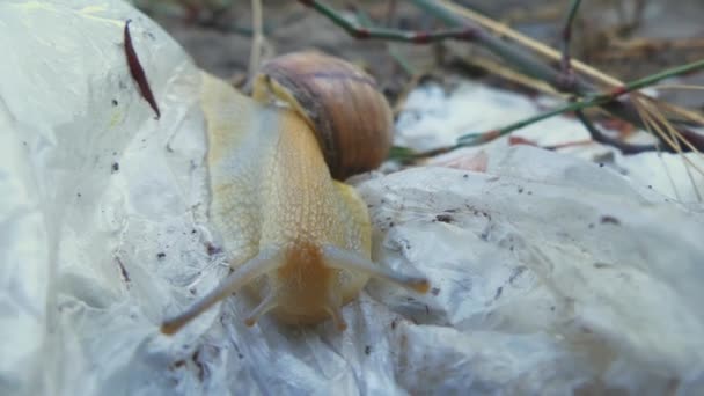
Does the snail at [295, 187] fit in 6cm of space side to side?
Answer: yep
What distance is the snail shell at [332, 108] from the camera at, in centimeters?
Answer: Measured from the camera, the snail shell at [332, 108] is 22.7cm away.
